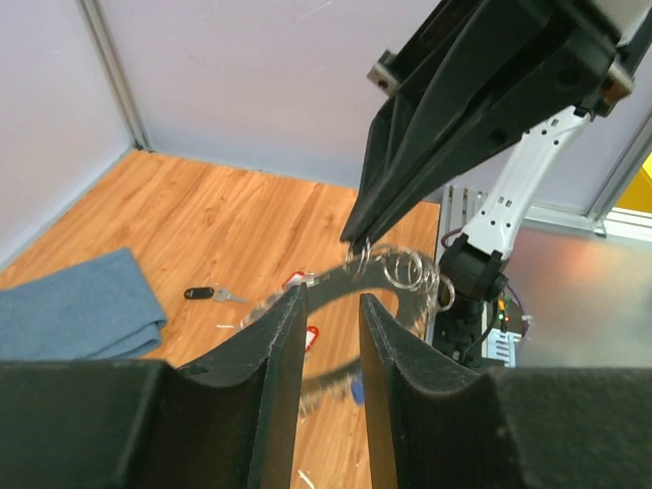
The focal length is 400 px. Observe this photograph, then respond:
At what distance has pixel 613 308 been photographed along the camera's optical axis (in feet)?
2.10

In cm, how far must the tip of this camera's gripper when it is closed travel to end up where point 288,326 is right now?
4.8

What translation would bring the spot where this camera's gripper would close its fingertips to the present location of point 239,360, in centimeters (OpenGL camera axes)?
(-1.8, -0.4, 7.0)

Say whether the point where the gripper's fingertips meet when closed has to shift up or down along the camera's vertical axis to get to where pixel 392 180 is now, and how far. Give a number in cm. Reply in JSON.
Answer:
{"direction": "up", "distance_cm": 4.8}

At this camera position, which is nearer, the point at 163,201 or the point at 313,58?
the point at 313,58

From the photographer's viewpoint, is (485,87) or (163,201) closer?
(485,87)

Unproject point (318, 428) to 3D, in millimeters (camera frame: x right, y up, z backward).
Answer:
(-18, -229, -504)

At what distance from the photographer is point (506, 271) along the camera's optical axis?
0.69m

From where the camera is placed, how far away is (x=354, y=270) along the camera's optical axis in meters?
0.19

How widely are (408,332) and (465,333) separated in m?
0.53

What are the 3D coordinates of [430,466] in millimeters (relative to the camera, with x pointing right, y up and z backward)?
(13, -29, -52)

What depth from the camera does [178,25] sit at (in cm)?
74.1

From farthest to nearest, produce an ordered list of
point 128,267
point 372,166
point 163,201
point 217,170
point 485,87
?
point 217,170
point 163,201
point 128,267
point 372,166
point 485,87

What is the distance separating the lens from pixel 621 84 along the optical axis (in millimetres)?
155

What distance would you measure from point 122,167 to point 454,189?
0.72 meters

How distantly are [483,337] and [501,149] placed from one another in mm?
449

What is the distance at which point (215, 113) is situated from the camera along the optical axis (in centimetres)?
85.9

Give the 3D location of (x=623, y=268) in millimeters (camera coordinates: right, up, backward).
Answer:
(518, -36, -698)

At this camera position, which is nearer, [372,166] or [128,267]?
[372,166]

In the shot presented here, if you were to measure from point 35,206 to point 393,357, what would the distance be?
2.844 feet

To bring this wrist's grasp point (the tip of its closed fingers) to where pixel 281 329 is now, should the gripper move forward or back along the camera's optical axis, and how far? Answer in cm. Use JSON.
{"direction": "back", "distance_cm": 4.9}

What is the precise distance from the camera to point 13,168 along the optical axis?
0.68 metres

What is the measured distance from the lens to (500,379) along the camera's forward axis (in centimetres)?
3.4

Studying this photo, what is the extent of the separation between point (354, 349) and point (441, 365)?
51.8cm

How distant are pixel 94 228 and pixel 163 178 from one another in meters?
0.18

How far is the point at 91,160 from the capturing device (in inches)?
32.93

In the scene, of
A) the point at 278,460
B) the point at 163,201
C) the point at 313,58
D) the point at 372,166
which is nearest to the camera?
the point at 278,460
